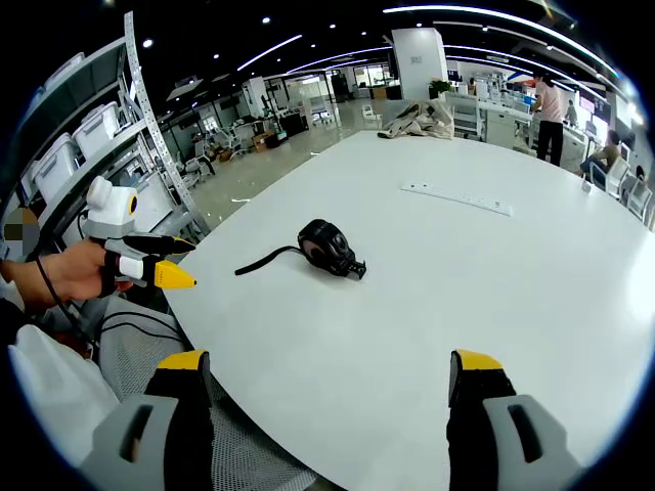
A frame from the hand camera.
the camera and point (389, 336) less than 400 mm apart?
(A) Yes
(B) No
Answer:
(A)
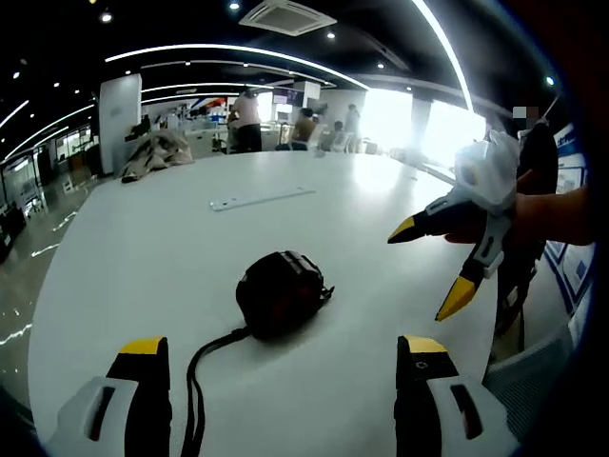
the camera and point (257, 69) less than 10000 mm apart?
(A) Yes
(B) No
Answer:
(A)
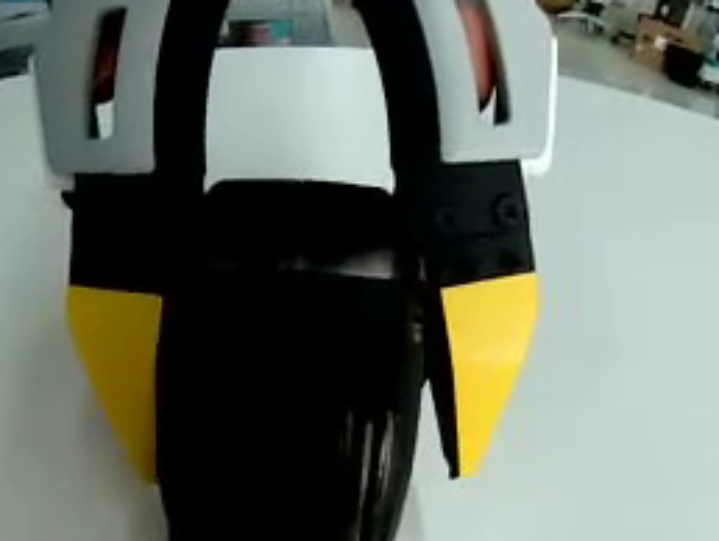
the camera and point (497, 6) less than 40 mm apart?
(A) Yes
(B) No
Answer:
(B)
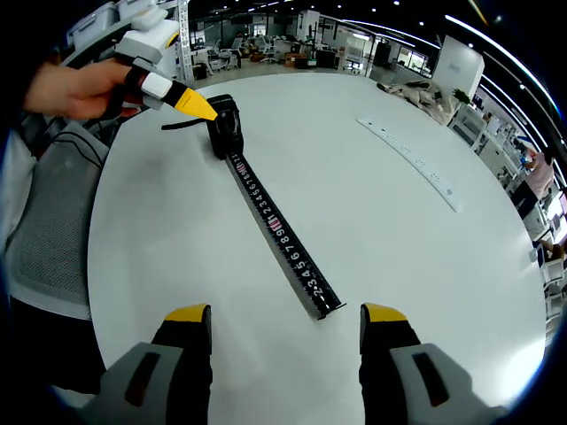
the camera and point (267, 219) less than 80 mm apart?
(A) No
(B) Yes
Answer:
(A)
